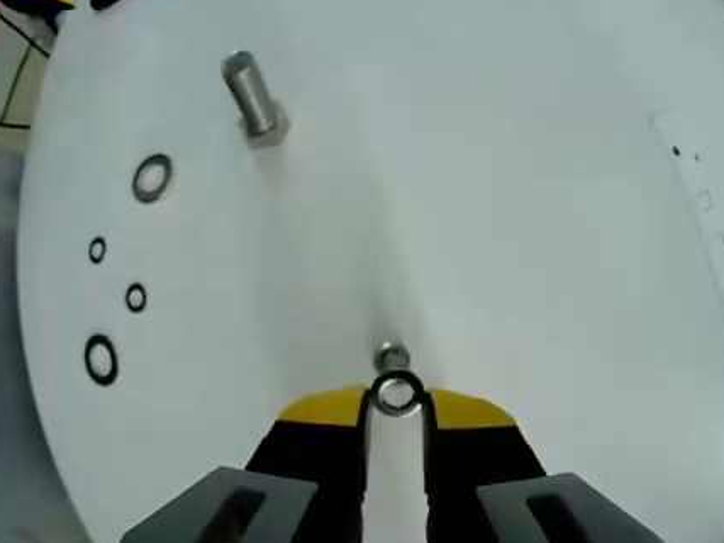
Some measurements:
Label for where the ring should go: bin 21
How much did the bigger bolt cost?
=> Can't tell from the photo.
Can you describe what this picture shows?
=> A gripper with black and yellow fingers holds a ring above a white surface, with metal bolts and several other rings lying around.
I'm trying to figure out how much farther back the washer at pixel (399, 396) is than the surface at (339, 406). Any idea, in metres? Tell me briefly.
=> It's 0.032 meters deeper.
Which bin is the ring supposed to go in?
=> The ring should go in bin 21.
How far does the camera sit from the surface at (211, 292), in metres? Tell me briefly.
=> 0.199 meters.
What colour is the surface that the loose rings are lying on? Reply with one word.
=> White
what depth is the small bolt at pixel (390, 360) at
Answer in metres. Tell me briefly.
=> Its depth is about 0.190 meters.
